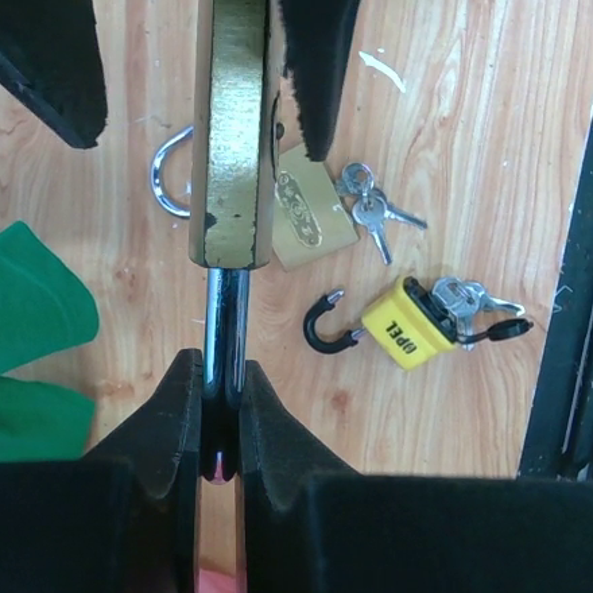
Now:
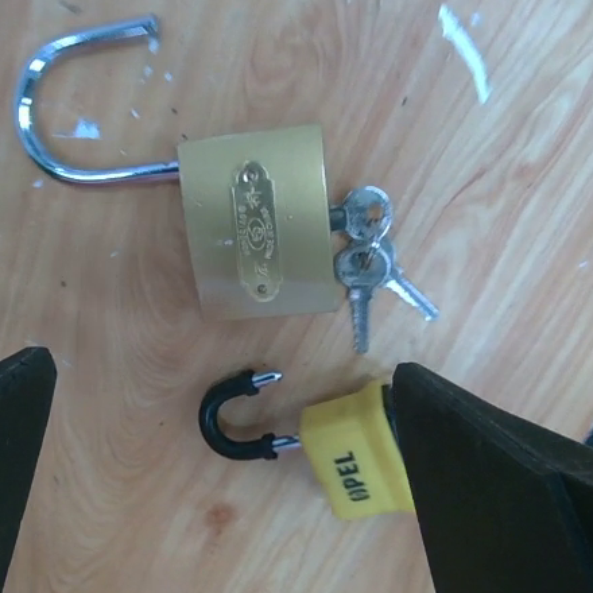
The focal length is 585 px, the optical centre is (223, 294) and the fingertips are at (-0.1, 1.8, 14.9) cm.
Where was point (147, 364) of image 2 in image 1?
[265, 312]
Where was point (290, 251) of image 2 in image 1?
[319, 213]
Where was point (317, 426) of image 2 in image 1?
[369, 312]
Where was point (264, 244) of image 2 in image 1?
[304, 214]
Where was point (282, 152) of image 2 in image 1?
[294, 162]
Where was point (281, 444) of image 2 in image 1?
[356, 334]
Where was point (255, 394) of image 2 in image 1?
[332, 308]
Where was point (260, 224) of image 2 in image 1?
[298, 204]
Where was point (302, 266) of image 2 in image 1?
[329, 220]
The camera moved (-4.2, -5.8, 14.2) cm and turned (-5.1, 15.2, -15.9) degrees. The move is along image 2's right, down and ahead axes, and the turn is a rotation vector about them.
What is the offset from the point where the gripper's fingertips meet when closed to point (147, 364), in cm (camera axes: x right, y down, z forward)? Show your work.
In image 1: (265, 312)
Lens distortion: small
Without the rotation = (265, 312) rotated by (5.1, -15.2, 15.9) degrees = (111, 249)
Parallax in y = 249 - 364 = -115 px
Pixels from centre = 249 - 294 = -45 px
Depth = (focal length × move down - pixels from centre × move ahead) / parallax = (585 × (-5.8) - (-45) × 14.2) / (-115) = (-3393 - (-639)) / (-115) = -2754 / (-115) = 23.9 cm
Right of the camera = (x - centre x) × depth / focal length = (147 - 223) × 23.9 / 585 = -3.1 cm
Down from the camera = (y - centre y) × depth / focal length = (364 - 294) × 23.9 / 585 = 2.9 cm
Offset = (right, down, depth) - fingertips = (-3.1, 2.9, 23.9) - (-0.1, 1.8, 14.9) = (-3.0, 1.1, 9.0) cm
Between the fingers? no
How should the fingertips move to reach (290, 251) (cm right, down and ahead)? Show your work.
In image 1: (319, 213)
Lens distortion: small
Without the rotation = (319, 213) rotated by (5.1, -15.2, 15.9) degrees = (191, 169)
Parallax in x = 191 - 290 = -99 px
Pixels from centre = 191 - 223 = -32 px
Depth = (focal length × move right - pixels from centre × move ahead) / parallax = (585 × (-4.2) - (-32) × 14.2) / (-99) = (-2457 - (-454.4)) / (-99) = -2002.6 / (-99) = 20.2 cm
Right of the camera = (x - centre x) × depth / focal length = (290 - 223) × 20.2 / 585 = 2.3 cm
Down from the camera = (y - centre y) × depth / focal length = (251 - 294) × 20.2 / 585 = -1.5 cm
Offset = (right, down, depth) - fingertips = (2.3, -1.5, 20.2) - (-0.1, 1.8, 14.9) = (2.4, -3.3, 5.3) cm
Between the fingers? no
